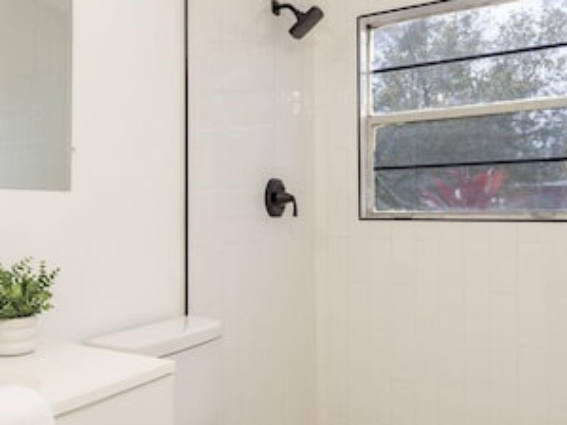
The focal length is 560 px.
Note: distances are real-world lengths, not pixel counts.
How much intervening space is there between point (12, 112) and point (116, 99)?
343 mm

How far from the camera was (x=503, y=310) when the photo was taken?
231cm

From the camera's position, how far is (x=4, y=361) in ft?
3.84

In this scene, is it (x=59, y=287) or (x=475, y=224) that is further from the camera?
(x=475, y=224)

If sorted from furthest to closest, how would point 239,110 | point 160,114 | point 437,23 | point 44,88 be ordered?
1. point 437,23
2. point 239,110
3. point 160,114
4. point 44,88

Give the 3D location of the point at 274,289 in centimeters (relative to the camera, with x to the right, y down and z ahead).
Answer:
(-4, 32, 237)

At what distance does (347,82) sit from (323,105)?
0.52 feet

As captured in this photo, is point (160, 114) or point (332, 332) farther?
point (332, 332)

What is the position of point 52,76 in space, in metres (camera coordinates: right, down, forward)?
(-0.60, -0.35, 1.42)

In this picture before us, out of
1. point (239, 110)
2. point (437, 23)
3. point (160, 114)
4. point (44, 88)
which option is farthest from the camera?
point (437, 23)

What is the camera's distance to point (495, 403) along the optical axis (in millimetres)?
2334

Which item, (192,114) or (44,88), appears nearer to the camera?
(44,88)

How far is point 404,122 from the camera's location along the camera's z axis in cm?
258

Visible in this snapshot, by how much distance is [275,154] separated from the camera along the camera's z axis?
2.38 m

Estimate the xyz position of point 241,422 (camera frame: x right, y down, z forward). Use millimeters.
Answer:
(-161, 797, 2128)

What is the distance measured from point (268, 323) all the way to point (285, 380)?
1.03 ft

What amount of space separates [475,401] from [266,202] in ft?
3.99

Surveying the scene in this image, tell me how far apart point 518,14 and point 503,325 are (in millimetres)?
1304

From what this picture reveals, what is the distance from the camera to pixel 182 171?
6.13 feet

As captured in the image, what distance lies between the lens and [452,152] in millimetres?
2493

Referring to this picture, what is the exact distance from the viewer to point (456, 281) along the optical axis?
7.87ft

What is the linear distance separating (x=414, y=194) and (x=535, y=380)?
2.99 feet

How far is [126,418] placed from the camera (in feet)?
3.41
